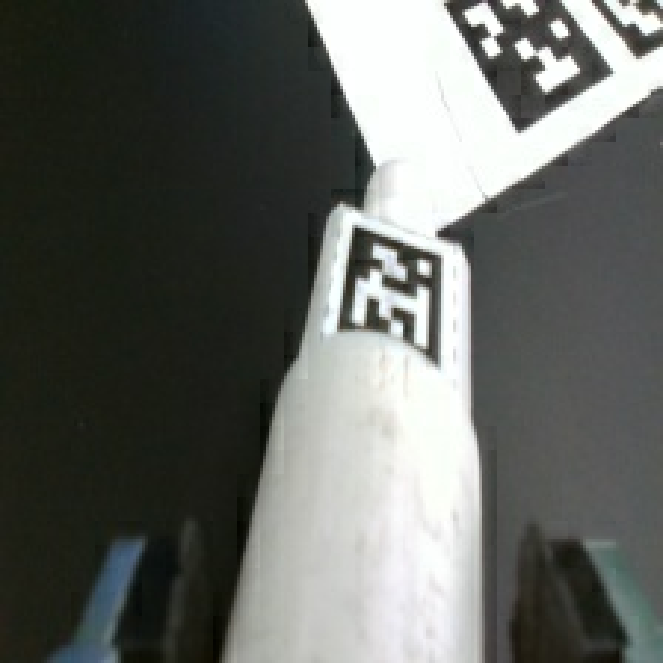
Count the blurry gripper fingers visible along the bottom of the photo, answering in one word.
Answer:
Two
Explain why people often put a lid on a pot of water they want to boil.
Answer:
A lid traps heat and steam, so the water boils sooner.
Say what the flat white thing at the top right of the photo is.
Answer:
It is a white sheet or board printed with black and white square markers.
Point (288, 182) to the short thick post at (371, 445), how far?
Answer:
Between point (288, 182) and the short thick post at (371, 445), the distance is 9.0cm.
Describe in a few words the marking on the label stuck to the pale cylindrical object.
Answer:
black and white blocky square pattern
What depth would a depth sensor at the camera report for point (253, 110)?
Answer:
Looking through the camera, point (253, 110) is about 16.3cm away.
